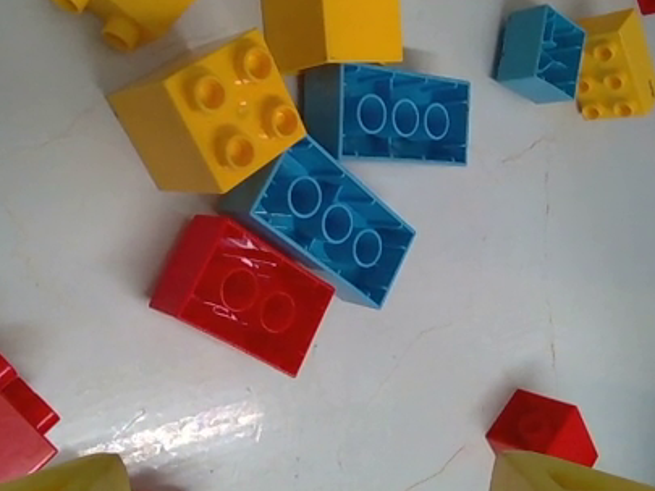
Which would be the incorrect pick if the instruction was 'take the one on the right in this view', the red lego near <230, 286> or the blue lego near <544, 44>? Answer: the red lego
If the blue lego near <544, 44> had been mistakenly moved to exactly where the red lego near <230, 286> is, which way would it need to go back in the image, left or right? Answer: right
Would it be incorrect to say the red lego near <230, 286> sits farther from the lens than the blue lego near <544, 44>? Answer: yes
